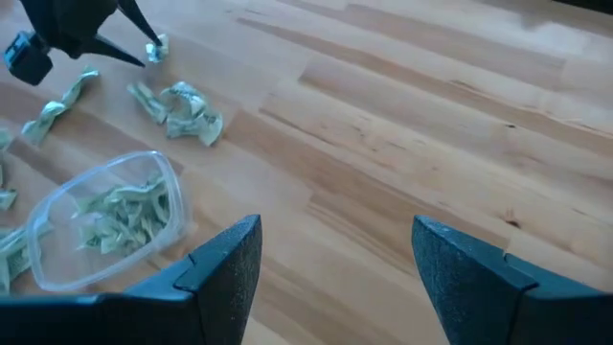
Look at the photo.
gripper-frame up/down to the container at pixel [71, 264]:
Down by 0.15 meters
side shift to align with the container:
Left by 0.26 meters
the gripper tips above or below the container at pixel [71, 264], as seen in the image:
Above
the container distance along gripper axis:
0.17 meters
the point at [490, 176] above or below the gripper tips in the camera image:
Above
